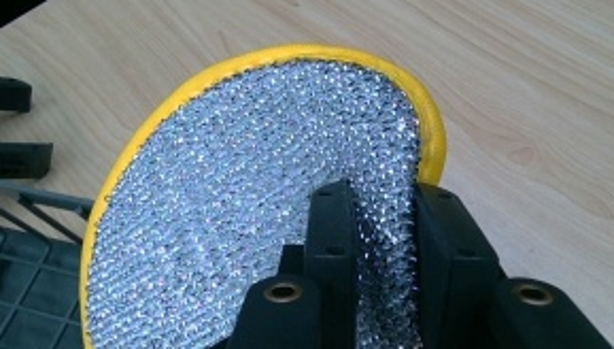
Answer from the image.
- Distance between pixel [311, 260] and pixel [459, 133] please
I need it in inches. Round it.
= 9
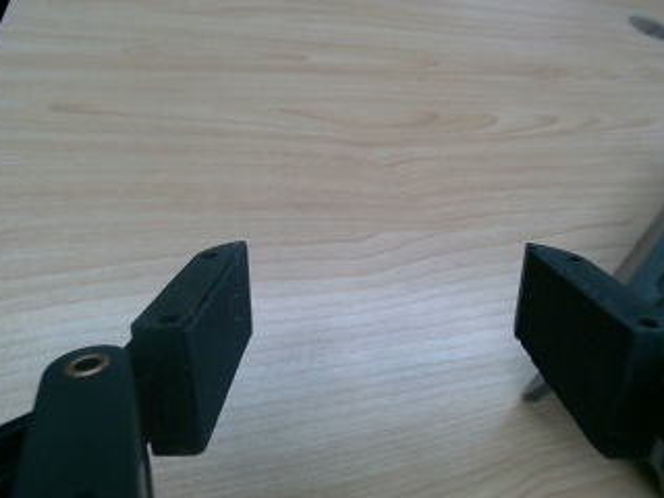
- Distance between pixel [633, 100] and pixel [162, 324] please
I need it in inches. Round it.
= 16
